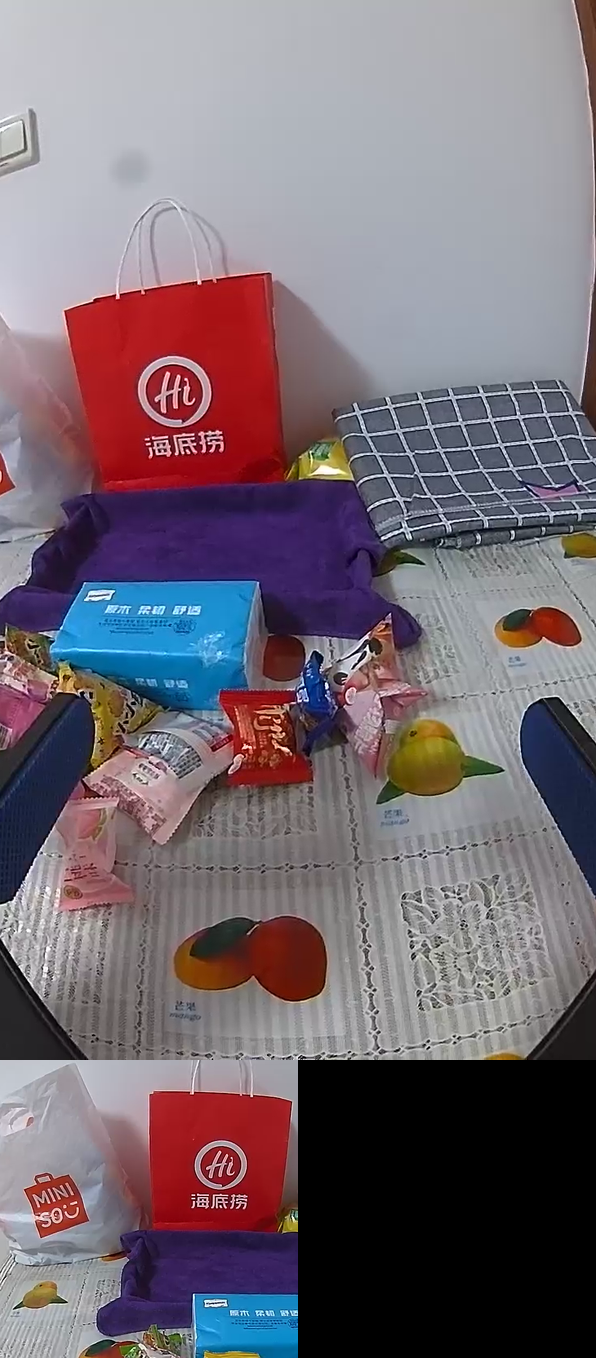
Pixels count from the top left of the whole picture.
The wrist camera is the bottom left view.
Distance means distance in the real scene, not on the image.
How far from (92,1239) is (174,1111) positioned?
24.3cm

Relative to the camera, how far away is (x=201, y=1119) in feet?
1.662

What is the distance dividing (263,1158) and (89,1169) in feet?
0.905

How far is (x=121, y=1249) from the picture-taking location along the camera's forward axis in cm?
58.0

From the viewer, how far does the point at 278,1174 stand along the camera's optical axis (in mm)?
532

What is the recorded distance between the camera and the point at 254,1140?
0.512m

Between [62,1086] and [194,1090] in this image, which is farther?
[194,1090]

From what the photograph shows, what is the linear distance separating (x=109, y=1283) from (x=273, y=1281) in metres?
0.255

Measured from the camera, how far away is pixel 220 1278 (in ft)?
1.617

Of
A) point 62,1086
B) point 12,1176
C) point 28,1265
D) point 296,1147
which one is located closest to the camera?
point 62,1086

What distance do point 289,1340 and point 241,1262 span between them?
0.242 meters

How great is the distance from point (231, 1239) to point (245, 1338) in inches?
11.03

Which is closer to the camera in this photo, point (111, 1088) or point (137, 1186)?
point (111, 1088)

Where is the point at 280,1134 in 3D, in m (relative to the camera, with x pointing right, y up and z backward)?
(0.206, 0.130, -0.508)

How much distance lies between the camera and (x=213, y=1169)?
53.6 cm

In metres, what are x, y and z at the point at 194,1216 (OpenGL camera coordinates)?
(0.078, -0.013, -0.574)

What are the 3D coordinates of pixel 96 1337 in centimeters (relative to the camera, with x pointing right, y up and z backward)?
(-6.9, -15.6, -39.0)

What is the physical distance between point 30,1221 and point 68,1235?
0.237 feet

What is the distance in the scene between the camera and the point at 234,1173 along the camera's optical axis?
21.08 inches

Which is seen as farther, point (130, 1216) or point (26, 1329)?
point (130, 1216)

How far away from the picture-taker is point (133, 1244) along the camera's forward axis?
21.90 inches

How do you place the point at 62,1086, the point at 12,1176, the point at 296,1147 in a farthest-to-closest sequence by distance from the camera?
the point at 296,1147 > the point at 12,1176 > the point at 62,1086

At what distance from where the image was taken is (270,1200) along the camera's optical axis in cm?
55.1
